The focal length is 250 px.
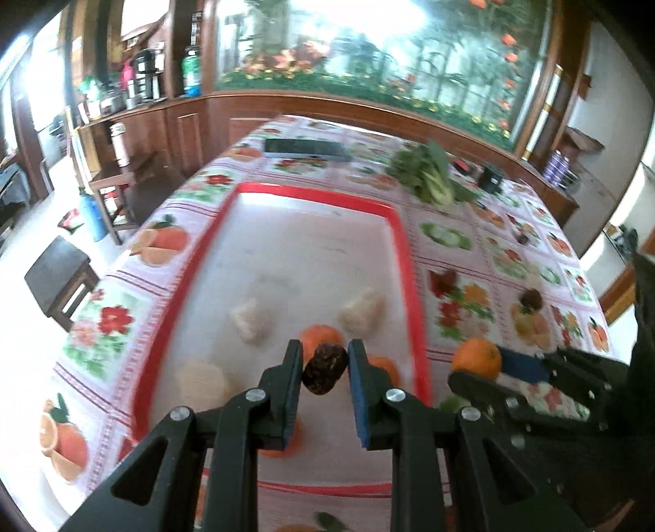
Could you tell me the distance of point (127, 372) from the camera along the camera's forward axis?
15.2 cm

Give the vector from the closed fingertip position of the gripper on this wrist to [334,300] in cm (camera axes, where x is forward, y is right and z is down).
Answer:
(10.0, 1.0, -1.7)

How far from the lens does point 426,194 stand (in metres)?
0.369

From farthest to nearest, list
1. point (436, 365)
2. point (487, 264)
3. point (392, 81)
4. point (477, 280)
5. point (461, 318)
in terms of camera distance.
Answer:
point (392, 81) → point (487, 264) → point (477, 280) → point (461, 318) → point (436, 365)

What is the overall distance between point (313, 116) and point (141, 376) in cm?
128.6

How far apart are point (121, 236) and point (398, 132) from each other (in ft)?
5.650

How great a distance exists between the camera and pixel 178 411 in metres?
0.064

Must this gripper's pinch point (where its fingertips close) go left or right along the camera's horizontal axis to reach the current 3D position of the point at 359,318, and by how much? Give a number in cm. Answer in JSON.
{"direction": "right", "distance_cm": 2.8}

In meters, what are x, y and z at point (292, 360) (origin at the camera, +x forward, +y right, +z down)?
(0.099, -0.013, 0.032)

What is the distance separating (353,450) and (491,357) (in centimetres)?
11.3

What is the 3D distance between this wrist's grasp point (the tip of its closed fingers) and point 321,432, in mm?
77

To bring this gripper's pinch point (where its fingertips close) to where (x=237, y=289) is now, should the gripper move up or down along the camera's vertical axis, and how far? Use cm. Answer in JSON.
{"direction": "up", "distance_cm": 2.7}

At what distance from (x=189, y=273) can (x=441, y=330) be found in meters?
0.246

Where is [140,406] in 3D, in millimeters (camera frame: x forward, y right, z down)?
(125, -129, 88)

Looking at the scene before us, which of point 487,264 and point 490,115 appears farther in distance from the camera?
point 490,115

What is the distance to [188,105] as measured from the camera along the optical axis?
3.081ft

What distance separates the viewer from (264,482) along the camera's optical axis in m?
0.119

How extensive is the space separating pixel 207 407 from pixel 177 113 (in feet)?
4.707

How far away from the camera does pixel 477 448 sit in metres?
0.049

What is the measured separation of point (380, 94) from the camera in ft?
3.237

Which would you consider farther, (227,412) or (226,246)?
(226,246)

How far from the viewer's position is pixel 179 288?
0.613 feet

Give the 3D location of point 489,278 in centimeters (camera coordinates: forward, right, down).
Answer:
(28.8, 22.4, -0.5)

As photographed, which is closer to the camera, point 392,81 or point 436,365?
point 436,365

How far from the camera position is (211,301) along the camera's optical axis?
0.210 metres

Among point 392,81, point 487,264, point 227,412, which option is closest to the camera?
point 227,412

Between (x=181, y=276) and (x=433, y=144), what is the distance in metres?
0.482
